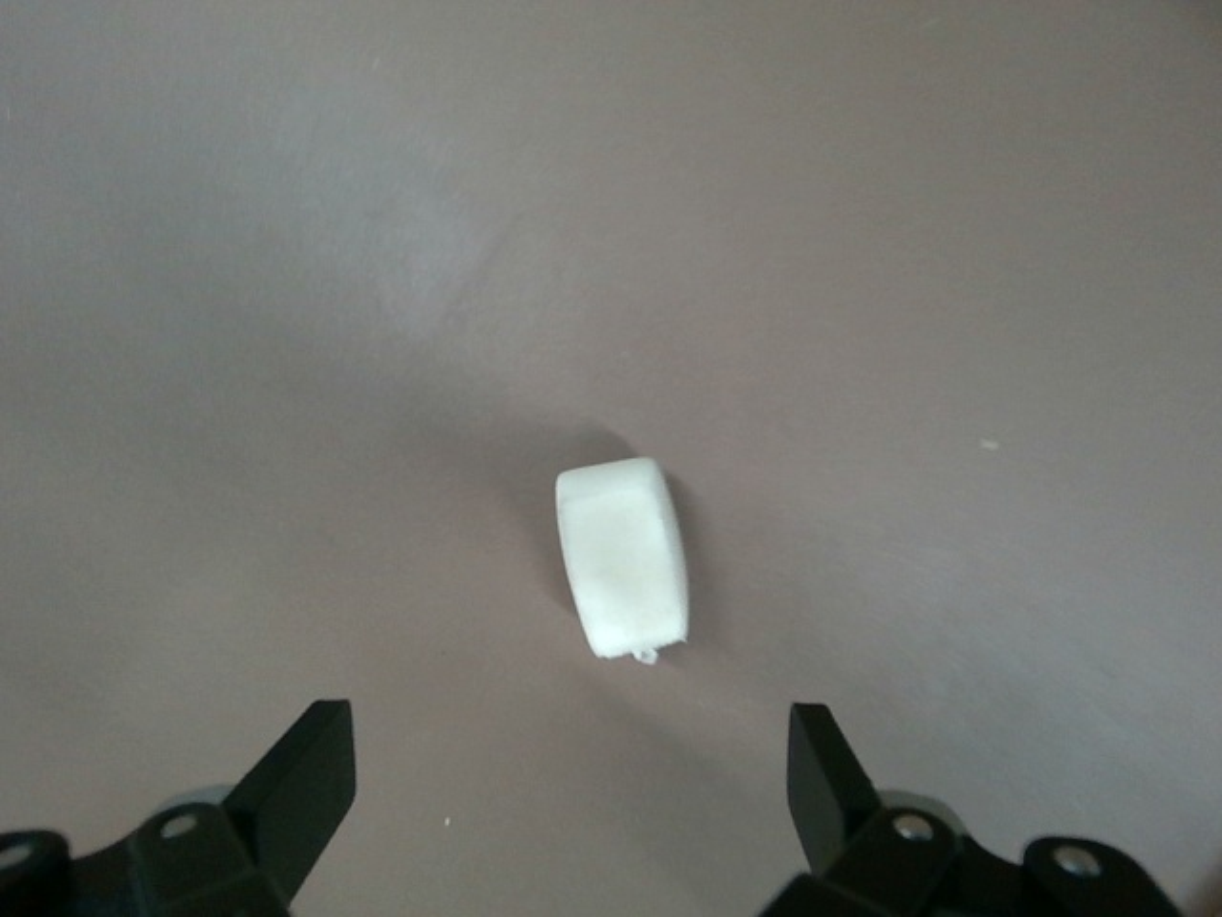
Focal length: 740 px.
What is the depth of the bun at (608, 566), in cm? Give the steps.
Real span: about 3.7 cm
Opposite edges: (567, 574), (683, 552)
Span in pixels = sqrt((683 - 567)^2 + (574 - 552)^2) = 118 px
Distance = focal length * real span / span in pixels = 740 * 3.7 / 118 = 23.2 cm
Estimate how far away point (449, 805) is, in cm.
27.9
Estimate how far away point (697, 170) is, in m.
0.262
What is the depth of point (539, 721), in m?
0.276
